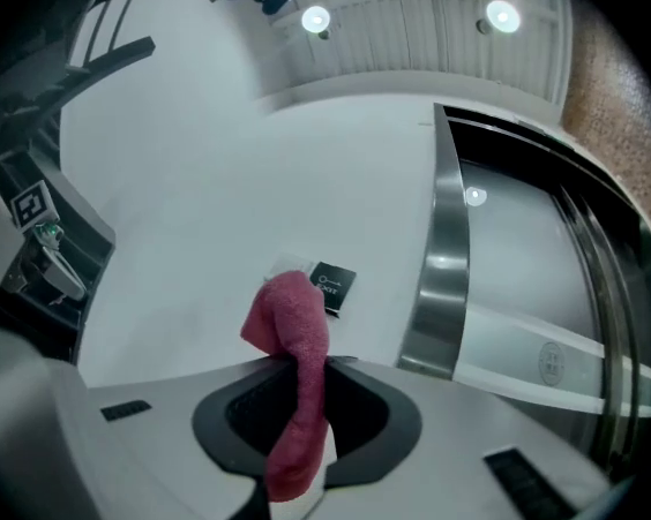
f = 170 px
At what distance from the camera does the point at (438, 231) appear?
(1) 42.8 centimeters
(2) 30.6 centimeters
2
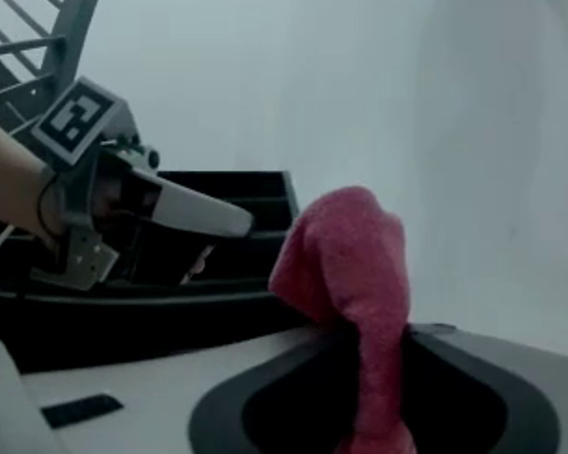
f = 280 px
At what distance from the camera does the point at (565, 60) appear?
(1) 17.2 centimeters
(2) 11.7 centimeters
2
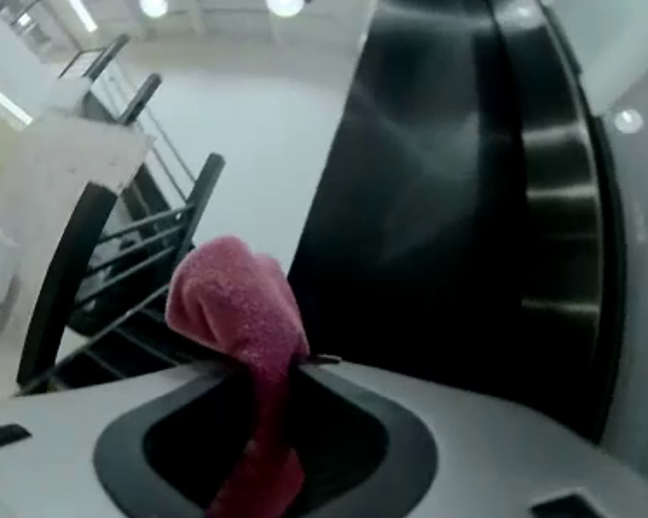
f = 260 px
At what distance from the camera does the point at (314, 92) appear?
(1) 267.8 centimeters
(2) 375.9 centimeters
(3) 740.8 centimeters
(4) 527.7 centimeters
2
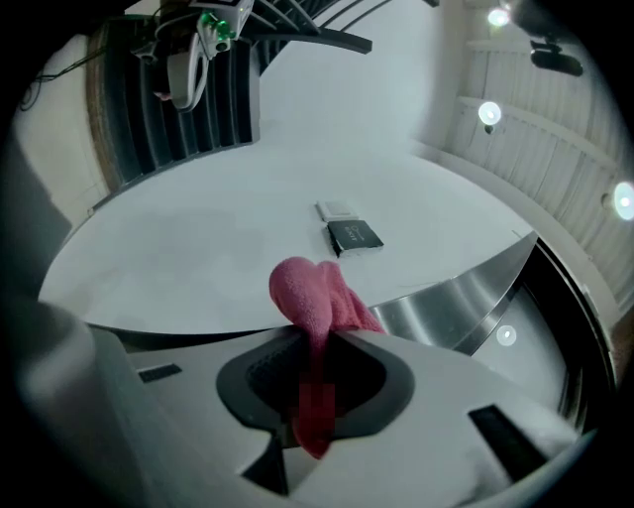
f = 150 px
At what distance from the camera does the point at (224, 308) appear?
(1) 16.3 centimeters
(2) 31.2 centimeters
1
